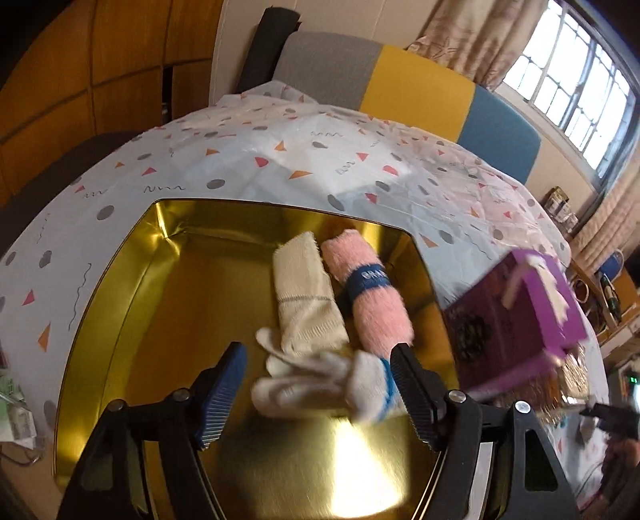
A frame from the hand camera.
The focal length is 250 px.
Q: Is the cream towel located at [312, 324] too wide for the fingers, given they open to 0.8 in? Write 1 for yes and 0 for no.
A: 1
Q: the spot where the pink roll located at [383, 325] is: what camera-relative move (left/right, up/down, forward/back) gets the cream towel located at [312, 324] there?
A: 2.2 in right, 0.2 in down, 0.6 in forward.
